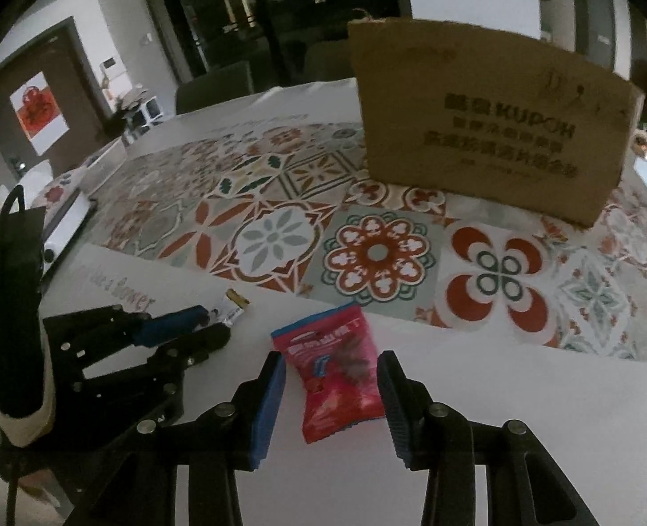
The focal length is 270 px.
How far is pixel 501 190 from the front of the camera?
0.19 meters

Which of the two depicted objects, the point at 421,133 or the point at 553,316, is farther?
the point at 421,133

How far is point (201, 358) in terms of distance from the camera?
147mm

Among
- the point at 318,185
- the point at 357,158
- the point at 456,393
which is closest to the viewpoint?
the point at 456,393

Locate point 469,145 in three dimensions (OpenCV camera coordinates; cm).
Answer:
(10.9, -9.2, 17.4)

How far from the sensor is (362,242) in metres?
0.20

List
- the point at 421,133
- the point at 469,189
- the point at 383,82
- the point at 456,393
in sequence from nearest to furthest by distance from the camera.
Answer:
the point at 456,393
the point at 383,82
the point at 421,133
the point at 469,189

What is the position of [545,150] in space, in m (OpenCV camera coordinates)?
(0.162, -0.088, 0.141)

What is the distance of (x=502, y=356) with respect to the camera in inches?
4.99

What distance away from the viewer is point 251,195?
11.02 inches

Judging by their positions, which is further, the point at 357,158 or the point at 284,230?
the point at 357,158

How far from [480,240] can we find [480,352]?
0.09 m

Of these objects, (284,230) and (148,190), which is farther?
(148,190)

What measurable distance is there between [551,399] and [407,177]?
205 mm

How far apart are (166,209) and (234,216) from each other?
135mm

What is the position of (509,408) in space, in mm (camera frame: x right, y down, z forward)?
(101, 77, 107)

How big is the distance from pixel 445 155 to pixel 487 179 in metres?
0.04

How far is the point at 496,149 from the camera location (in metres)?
0.17

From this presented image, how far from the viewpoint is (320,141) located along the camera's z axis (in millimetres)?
332

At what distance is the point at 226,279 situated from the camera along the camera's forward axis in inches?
8.25

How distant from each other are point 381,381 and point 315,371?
1.66 inches

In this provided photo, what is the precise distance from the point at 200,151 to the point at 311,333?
42.6cm

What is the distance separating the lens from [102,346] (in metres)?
0.12
